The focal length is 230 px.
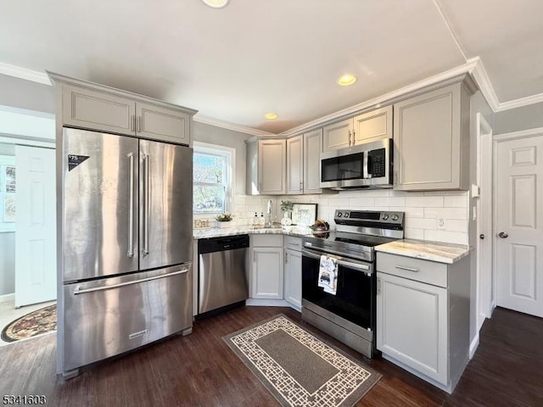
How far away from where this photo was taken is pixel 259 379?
1.75 m

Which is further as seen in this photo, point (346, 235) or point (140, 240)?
point (346, 235)

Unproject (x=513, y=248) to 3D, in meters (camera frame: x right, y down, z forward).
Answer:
(2.84, 0.53, 2.74)

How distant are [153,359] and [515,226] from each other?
160 inches

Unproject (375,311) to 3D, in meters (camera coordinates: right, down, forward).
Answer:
(0.87, 0.91, 1.96)

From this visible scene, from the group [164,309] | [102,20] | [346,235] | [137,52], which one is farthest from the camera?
[346,235]

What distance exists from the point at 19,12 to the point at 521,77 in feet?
12.6

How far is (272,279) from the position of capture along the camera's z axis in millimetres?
2938

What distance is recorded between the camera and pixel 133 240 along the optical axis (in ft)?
6.55

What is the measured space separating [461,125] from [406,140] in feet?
1.30

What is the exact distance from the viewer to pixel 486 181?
2.55m

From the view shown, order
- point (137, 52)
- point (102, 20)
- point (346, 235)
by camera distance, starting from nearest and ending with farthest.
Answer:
point (102, 20) < point (137, 52) < point (346, 235)

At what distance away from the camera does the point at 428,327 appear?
5.48 feet

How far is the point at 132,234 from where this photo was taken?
1.99 m

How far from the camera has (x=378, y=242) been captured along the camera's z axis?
2.16 m

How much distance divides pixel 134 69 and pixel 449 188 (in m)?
2.82

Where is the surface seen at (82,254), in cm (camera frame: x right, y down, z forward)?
(-146, 40, 180)

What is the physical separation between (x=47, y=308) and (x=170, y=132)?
110 inches

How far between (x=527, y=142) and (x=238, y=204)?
355 centimetres

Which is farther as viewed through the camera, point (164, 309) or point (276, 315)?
point (276, 315)

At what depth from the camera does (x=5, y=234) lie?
124 inches

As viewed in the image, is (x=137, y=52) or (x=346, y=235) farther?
(x=346, y=235)

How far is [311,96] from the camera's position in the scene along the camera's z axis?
251cm
